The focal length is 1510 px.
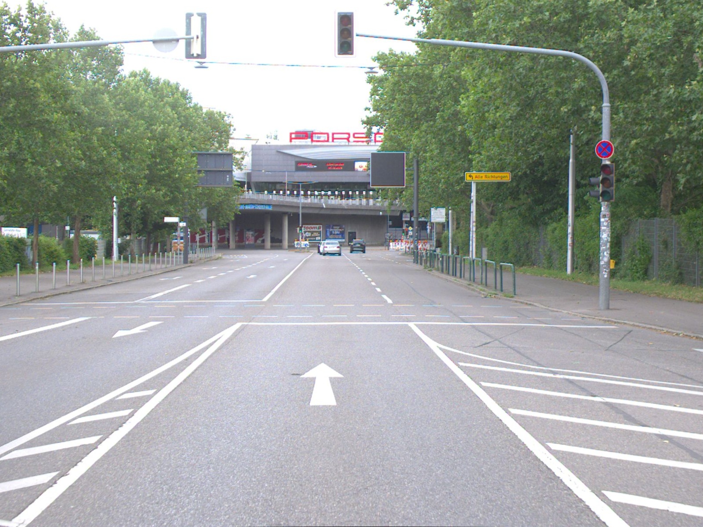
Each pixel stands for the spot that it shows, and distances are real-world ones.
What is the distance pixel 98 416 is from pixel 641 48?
31.8 metres

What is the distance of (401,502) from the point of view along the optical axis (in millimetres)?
8961

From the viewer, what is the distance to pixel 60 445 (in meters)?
11.5

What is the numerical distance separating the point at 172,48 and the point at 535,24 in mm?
9712

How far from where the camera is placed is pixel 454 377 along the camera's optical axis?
56.1 ft

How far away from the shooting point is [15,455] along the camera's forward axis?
10.9m

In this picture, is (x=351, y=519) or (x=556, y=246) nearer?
(x=351, y=519)

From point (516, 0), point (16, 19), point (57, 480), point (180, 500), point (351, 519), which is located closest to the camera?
point (351, 519)

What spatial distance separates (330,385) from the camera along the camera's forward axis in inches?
642

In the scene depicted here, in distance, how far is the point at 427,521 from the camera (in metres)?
8.32

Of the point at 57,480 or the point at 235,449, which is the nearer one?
the point at 57,480

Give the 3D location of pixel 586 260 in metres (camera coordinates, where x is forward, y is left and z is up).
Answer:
(56.73, -8.87, 0.12)

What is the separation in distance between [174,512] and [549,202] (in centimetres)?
6187

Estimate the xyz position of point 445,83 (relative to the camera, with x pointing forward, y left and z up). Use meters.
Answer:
(72.28, -4.51, 8.58)

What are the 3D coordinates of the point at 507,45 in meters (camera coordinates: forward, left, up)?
(40.42, -4.19, 5.84)

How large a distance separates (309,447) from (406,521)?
10.1 feet

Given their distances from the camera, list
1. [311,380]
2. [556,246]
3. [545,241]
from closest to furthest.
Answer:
[311,380], [556,246], [545,241]

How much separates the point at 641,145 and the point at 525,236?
133 feet

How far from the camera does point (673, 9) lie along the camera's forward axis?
4215cm

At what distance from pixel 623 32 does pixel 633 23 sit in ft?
1.51

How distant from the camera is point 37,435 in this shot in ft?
39.5

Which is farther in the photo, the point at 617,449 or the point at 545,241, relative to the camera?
the point at 545,241

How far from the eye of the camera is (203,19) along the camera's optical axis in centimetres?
3362
